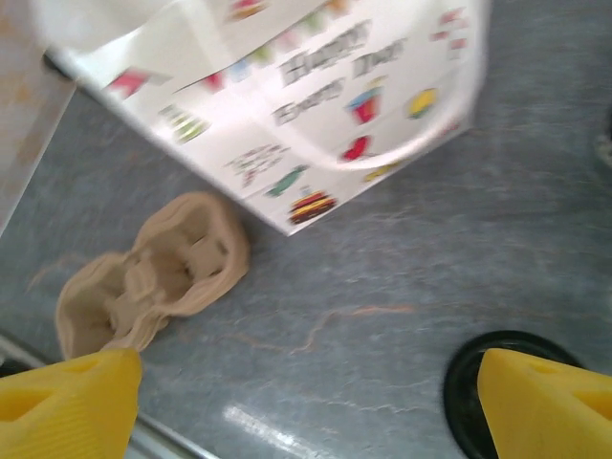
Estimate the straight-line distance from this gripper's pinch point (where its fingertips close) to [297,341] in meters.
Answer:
0.278

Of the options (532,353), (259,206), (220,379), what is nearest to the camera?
(532,353)

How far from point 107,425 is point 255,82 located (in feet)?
0.562

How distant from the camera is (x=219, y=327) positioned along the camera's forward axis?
390 mm

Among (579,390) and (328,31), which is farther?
(328,31)

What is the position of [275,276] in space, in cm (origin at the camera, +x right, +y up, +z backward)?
(-3.5, -5.2, -38.6)

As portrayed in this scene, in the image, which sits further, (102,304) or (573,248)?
(102,304)

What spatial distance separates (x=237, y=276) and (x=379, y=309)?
13.4 centimetres

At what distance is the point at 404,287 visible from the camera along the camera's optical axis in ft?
1.127

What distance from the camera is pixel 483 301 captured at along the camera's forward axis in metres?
0.320

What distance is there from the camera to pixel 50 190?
53.0 cm

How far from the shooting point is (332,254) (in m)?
0.373

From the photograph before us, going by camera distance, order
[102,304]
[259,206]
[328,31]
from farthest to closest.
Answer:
[102,304]
[259,206]
[328,31]

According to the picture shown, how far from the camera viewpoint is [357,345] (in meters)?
0.342

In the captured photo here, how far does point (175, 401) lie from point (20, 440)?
0.371m

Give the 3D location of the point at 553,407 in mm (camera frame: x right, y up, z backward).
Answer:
(44, -32, -66)

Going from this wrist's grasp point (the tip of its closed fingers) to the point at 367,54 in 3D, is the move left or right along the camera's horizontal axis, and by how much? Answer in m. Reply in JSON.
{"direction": "right", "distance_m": 0.033}

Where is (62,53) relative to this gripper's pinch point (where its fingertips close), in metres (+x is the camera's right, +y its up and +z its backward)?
(-0.102, 0.106, -0.059)

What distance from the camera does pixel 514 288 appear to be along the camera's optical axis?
31.5cm

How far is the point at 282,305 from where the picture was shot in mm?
375

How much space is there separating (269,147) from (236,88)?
0.189ft

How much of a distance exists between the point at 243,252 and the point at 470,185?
222mm

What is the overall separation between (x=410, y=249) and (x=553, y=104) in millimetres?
190

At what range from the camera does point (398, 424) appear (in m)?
0.314

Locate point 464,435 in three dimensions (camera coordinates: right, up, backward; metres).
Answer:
(0.103, -0.140, -0.248)

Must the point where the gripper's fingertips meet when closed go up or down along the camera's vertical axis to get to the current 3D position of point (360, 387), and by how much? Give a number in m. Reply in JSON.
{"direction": "down", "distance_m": 0.108}

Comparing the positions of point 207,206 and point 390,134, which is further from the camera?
point 207,206
